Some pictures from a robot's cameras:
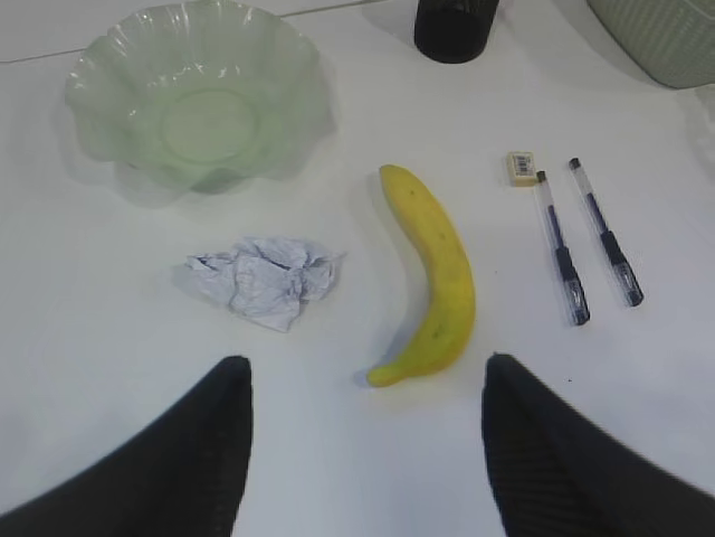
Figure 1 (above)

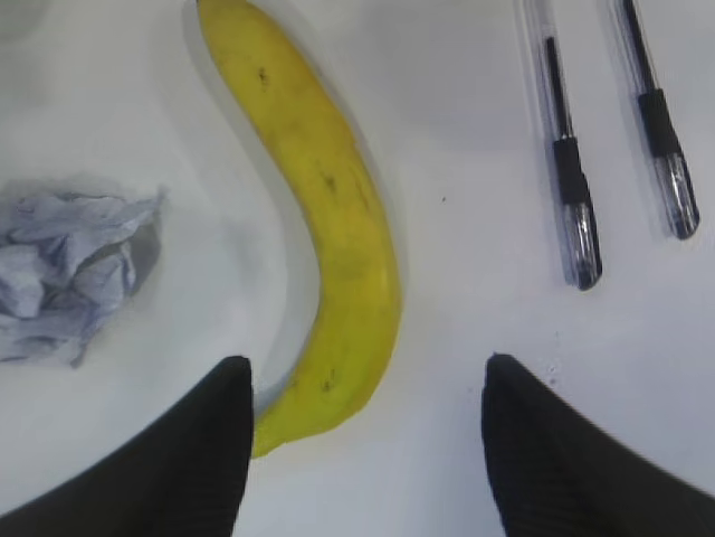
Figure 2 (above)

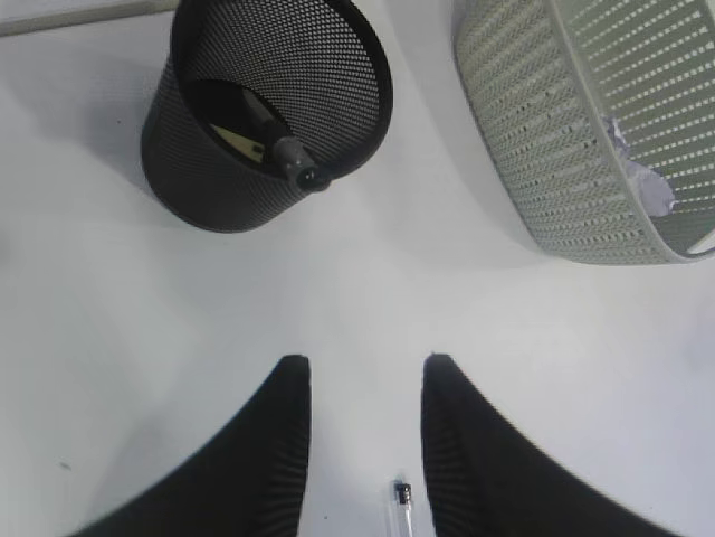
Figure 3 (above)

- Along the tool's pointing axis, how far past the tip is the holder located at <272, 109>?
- 174 mm.
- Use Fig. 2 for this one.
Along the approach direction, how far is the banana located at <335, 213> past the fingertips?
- 100 mm.
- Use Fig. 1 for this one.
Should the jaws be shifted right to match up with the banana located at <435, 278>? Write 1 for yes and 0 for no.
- 1
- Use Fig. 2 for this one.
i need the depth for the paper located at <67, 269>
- 214 mm.
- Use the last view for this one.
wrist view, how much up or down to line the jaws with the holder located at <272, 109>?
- Up 41 mm.
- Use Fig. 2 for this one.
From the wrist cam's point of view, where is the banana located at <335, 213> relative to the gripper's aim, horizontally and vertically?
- Left 12 mm, then up 10 mm.
